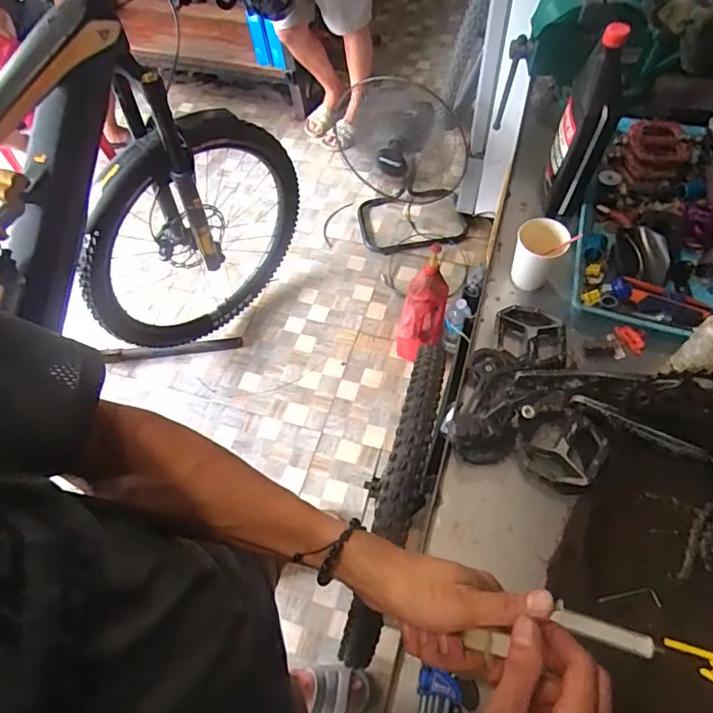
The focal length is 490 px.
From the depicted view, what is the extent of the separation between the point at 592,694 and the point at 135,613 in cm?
28.9

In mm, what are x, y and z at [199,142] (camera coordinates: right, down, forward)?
(-374, -511, 1167)

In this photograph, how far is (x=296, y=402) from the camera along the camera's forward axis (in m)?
1.70

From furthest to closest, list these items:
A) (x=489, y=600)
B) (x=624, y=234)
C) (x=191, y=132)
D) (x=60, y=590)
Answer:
(x=191, y=132), (x=624, y=234), (x=489, y=600), (x=60, y=590)

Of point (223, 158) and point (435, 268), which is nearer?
point (435, 268)

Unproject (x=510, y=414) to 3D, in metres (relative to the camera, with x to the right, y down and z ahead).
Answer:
(0.188, 0.071, 0.598)

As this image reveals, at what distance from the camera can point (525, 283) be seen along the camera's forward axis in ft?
2.52

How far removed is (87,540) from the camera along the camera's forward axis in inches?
10.68

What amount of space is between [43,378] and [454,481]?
1.558 feet

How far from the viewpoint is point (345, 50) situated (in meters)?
2.31

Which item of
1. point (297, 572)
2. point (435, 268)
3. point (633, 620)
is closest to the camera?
point (633, 620)

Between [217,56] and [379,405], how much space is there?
6.369ft

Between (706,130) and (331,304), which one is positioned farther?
(331,304)

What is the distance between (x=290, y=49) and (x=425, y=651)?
2.23m

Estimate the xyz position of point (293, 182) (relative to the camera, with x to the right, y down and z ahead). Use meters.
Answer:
(-0.208, -0.571, 1.605)

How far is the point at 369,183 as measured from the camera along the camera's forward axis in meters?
2.24

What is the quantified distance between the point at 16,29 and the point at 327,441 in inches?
68.49

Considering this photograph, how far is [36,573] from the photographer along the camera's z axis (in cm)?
22.6

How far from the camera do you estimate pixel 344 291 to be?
1947 mm

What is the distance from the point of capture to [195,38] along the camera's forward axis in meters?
2.34

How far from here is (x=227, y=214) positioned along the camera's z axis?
1.99m

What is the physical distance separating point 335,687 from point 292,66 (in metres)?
2.39

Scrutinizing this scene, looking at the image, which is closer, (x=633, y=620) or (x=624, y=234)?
(x=633, y=620)
